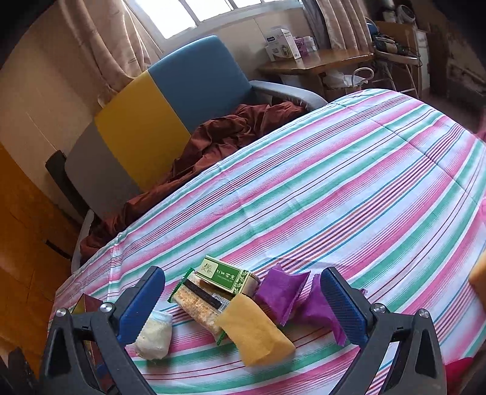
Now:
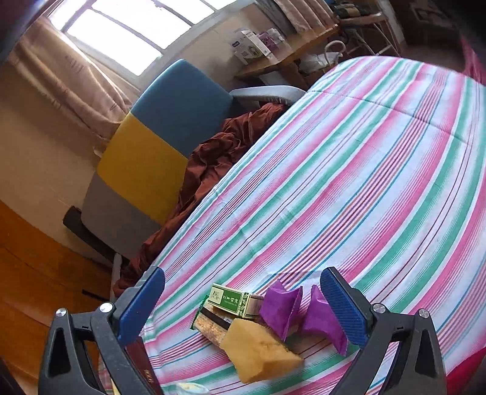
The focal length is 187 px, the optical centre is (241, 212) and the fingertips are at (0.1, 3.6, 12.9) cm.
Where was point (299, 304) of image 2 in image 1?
[302, 289]
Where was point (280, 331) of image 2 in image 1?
[280, 315]
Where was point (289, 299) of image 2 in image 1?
[295, 282]
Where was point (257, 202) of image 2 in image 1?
[264, 186]
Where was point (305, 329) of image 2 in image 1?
[306, 315]
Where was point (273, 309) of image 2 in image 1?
[278, 289]
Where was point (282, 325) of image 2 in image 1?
[284, 308]
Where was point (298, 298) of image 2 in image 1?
[305, 282]
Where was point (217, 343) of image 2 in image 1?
[201, 321]
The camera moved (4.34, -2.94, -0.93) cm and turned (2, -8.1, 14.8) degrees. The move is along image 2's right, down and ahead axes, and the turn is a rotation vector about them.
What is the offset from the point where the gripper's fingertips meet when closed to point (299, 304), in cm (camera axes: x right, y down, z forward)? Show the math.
Match in image 1: (302, 289)
Lens distortion: significant, but it mostly cancels in the depth
Without the rotation = (302, 289) rotated by (-2, 8.1, -14.8) degrees = (354, 279)
Shift in x = 354 - 299 = 55 px
Pixels from centre = 354 - 241 = 113 px
Depth = (focal length * move right - pixels from centre * move ahead) / shift = (187 * 4.34 - 113 * (-0.93)) / 55 = (811.58 - (-105.09)) / 55 = 916.67 / 55 = 16.7 cm
Right of the camera ~ 5.8 cm
Down from the camera ~ 9.3 cm
From the fingertips = (right, down, depth) - fingertips = (5.8, 9.3, 16.7) - (0.1, 3.6, 12.9) = (5.7, 5.7, 3.8) cm
Between the fingers? no
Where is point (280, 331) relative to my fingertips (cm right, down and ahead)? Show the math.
Match in image 1: (280, 315)
Lens distortion: significant, but it mostly cancels in the depth
Without the rotation = (280, 315) rotated by (-2, 8.1, -14.8) degrees = (338, 311)
Shift in x = 338 - 280 = 58 px
Pixels from centre = 338 - 241 = 97 px
Depth = (focal length * move right - pixels from centre * move ahead) / shift = (187 * 4.34 - 97 * (-0.93)) / 58 = (811.58 - (-90.21)) / 58 = 901.79 / 58 = 15.5 cm
Right of the camera ~ 3.8 cm
Down from the camera ~ 11.7 cm
From the fingertips = (right, down, depth) - fingertips = (3.8, 11.7, 15.5) - (0.1, 3.6, 12.9) = (3.7, 8.1, 2.6) cm
Between the fingers? no
